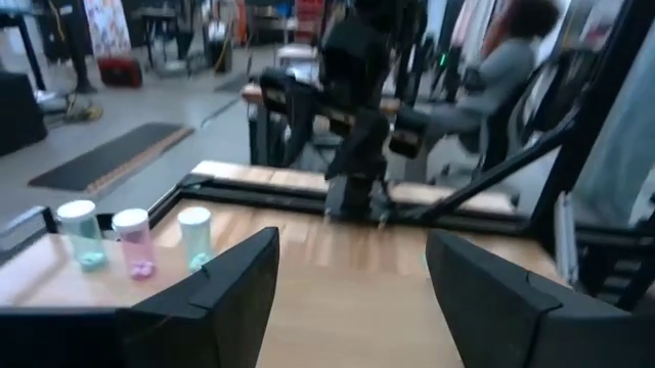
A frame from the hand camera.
<question>is the spot at (175, 71) nearer to camera compared to the spot at (187, 113)
Answer in JSON.</question>
<answer>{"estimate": false}</answer>
<question>camera to the spot at (112, 20) distance pls
In centimetres, please. Answer in JSON.</question>
<answer>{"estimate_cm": 460}</answer>
<question>Tell me the distance from the viewpoint to the spot at (380, 342). In centimetres, please. Answer in JSON.</question>
<answer>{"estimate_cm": 25}</answer>
<question>Guess how far the spot at (639, 262) is from the lens. In centimetres, please. Answer in JSON.</question>
<answer>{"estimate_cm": 63}</answer>
